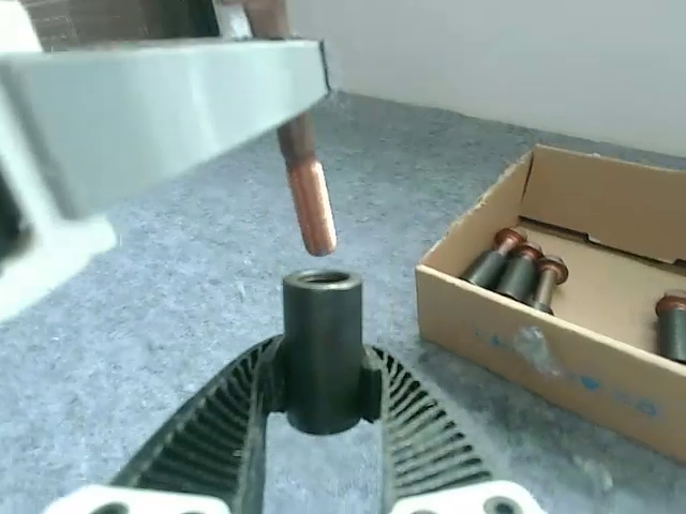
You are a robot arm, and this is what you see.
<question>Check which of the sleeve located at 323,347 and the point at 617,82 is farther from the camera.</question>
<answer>point at 617,82</answer>
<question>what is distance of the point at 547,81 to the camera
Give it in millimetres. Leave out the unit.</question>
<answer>445</answer>
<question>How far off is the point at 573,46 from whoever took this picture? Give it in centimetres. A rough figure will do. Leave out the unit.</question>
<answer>41</answer>
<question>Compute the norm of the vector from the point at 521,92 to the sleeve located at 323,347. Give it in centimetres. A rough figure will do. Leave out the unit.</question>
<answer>43</answer>
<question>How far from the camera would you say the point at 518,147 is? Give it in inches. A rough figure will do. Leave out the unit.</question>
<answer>18</answer>
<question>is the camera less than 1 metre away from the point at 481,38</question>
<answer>Yes.</answer>
